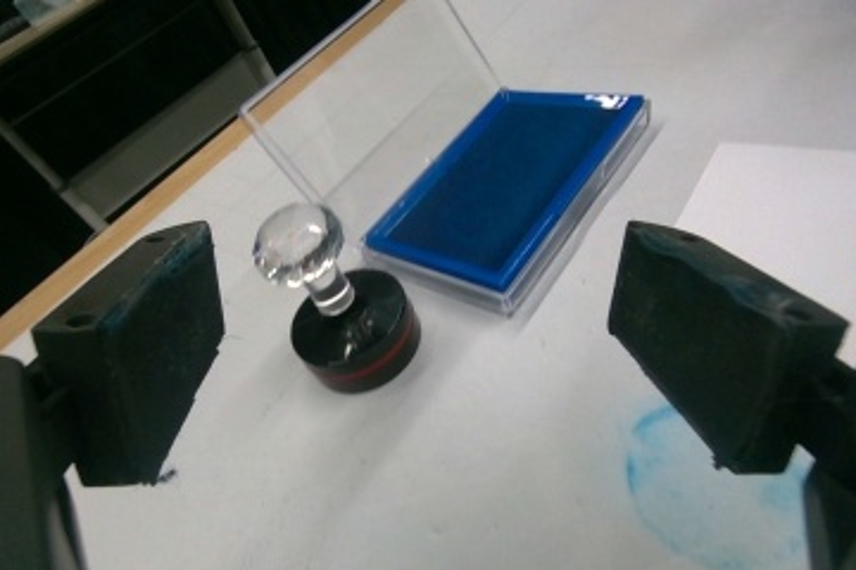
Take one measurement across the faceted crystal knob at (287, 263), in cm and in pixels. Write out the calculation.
True size ≈ 2.7 cm
Edges: (260, 269), (335, 255)
Apparent size = sqrt((335 - 260)^2 + (269 - 255)^2) = 76 px
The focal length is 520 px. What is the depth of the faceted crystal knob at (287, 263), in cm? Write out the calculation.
Distance from the camera = focal length * true size / apparent size = 520 * 2.7 / 76 = 18.5 cm
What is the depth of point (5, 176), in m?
1.372
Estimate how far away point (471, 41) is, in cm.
29.5
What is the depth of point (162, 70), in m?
1.584
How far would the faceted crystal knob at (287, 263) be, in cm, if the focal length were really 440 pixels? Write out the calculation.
Distance from the camera = focal length * true size / apparent size = 440 * 2.7 / 76 = 15.6 cm
